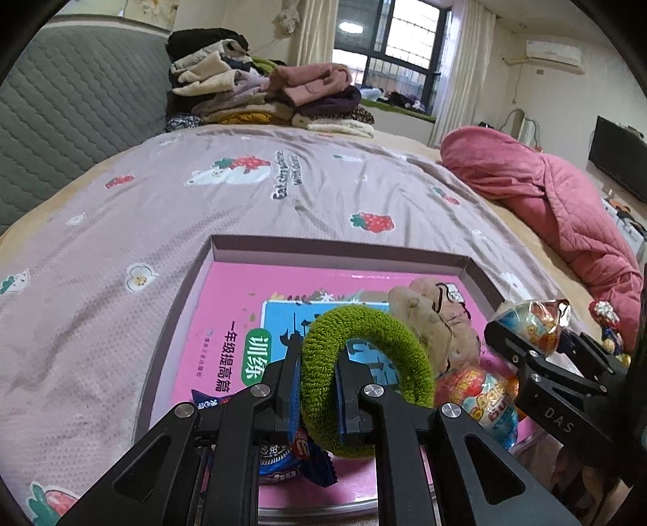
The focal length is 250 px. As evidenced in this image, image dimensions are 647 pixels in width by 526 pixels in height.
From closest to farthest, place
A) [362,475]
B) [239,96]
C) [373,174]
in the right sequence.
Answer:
[362,475] → [373,174] → [239,96]

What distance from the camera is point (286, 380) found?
84mm

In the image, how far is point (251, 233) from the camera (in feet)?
0.934

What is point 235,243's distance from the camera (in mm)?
237

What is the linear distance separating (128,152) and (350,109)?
90.6cm

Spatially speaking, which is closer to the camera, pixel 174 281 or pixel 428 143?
pixel 174 281

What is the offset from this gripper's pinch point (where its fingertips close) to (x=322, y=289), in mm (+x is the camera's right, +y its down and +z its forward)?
(3, -24, 101)

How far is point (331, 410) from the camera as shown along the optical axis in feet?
0.300

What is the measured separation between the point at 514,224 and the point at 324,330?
70.3 centimetres

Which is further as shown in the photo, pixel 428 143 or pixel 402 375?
pixel 428 143

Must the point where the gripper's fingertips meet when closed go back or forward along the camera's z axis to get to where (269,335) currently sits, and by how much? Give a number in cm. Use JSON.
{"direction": "forward", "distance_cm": 5.4}

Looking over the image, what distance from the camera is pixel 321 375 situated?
0.095 metres

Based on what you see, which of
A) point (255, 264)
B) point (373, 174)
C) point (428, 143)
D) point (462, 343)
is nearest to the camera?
point (462, 343)

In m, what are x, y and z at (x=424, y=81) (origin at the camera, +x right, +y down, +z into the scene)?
(1.448, -2.693, 2.420)

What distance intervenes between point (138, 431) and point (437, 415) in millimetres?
138

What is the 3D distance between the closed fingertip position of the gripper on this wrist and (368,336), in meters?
0.030

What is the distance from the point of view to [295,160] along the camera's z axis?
50.6 cm

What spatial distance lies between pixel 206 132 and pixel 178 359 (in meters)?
0.776

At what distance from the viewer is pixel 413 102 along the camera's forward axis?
2.326 m

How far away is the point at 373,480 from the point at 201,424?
0.357 ft

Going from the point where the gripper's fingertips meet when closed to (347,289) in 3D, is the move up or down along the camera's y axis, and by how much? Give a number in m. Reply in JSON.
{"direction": "up", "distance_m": 0.023}

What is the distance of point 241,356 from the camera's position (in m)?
0.166

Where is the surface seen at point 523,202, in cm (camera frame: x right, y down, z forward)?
(62.8, -23.1, 55.1)

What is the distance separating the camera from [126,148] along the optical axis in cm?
62.1

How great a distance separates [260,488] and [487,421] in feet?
0.428

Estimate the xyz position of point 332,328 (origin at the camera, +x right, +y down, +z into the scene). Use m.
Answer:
(0.006, 0.022, 0.106)
